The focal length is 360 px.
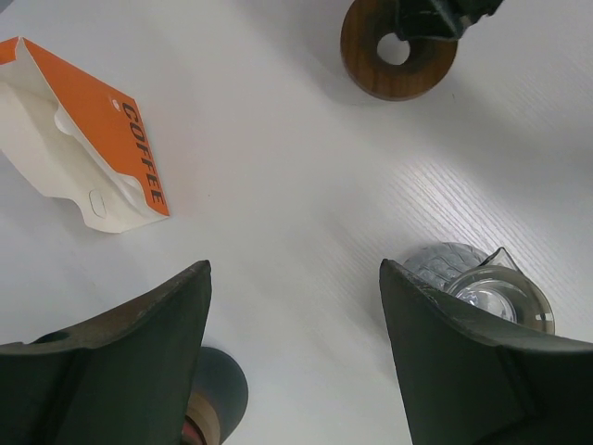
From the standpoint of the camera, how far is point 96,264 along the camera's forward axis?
1.186 ft

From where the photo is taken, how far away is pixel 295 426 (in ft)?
1.147

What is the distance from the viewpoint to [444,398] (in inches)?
3.35

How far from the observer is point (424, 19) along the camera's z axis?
26.6cm

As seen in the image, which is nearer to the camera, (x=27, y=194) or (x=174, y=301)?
(x=174, y=301)

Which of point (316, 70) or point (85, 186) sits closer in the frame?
point (85, 186)

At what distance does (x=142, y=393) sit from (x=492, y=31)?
414 millimetres

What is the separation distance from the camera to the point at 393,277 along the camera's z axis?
131 mm

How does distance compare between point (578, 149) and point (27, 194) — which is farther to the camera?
point (27, 194)

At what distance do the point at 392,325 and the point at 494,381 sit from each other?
0.069m

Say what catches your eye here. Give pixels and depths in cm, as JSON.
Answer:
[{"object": "coffee filter pack", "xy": [94, 149], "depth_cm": 27.0}]

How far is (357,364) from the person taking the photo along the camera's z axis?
34.8 centimetres

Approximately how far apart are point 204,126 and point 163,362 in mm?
300

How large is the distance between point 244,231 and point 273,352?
122 millimetres

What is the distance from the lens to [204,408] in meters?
0.269

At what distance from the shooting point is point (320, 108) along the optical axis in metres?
0.354

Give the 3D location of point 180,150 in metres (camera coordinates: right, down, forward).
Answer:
(-0.119, -0.074, 0.360)

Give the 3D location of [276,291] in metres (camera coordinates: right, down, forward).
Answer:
(-0.023, 0.064, 0.353)
